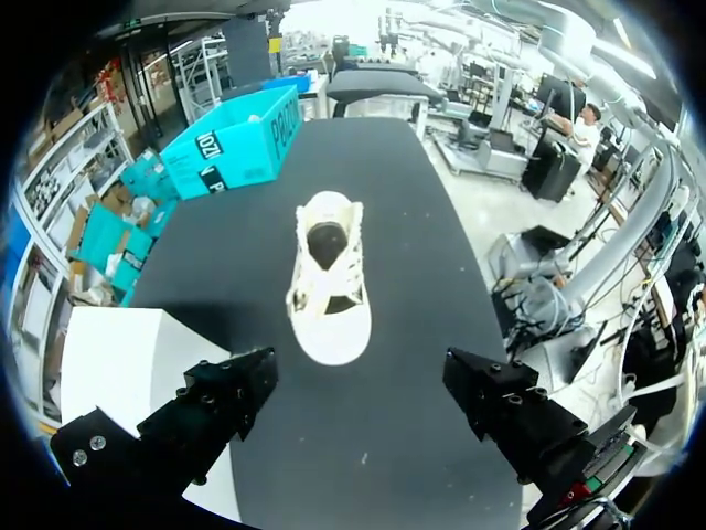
**Question:** Estimate the extra distance from the camera to the spot at x=397, y=138 compared with the spot at x=452, y=373. (in centimeters) Leave out the unit.
**Answer:** 52.5

**Question:** How far away from the viewer does the spot at x=332, y=369 sit in centimeters? Leave out the unit.
**Answer:** 26.6

**Question:** Distance of the spot at x=236, y=106 from the lens in centimeters? Leave out the unit.
**Answer:** 58.7

